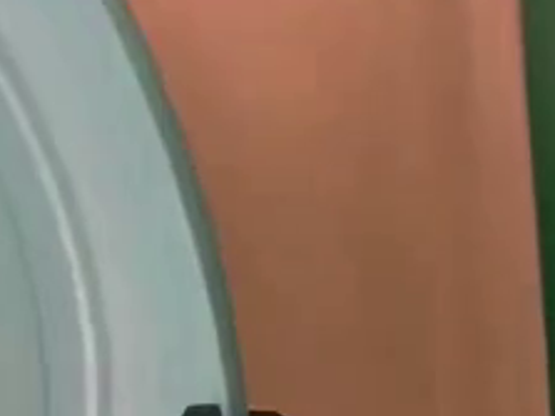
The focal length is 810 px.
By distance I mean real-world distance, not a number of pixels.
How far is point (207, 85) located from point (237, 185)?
0.023 m

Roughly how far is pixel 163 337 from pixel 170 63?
8.6 cm

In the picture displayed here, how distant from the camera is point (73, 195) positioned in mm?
118

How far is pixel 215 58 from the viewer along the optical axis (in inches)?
7.15

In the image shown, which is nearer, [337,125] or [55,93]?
[55,93]

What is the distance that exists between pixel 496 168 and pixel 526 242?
0.016 m

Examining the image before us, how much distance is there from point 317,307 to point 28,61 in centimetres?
8.7

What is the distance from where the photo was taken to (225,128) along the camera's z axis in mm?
181

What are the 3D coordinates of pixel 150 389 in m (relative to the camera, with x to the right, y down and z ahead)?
(-0.019, 0.027, 0.117)

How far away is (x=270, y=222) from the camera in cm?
17.9

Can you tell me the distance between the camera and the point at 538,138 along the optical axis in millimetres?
167

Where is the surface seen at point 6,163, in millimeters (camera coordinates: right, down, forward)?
(-42, -7, 121)

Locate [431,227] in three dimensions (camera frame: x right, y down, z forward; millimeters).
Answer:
(31, 4, 170)

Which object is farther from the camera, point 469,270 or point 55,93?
point 469,270

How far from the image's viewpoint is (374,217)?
17.3cm

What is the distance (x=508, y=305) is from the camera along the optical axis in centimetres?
16.6

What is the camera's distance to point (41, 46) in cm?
11.3

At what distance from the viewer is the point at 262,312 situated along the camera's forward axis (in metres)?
0.180

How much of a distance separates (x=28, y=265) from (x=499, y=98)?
9.6 centimetres

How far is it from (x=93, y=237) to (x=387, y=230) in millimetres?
74
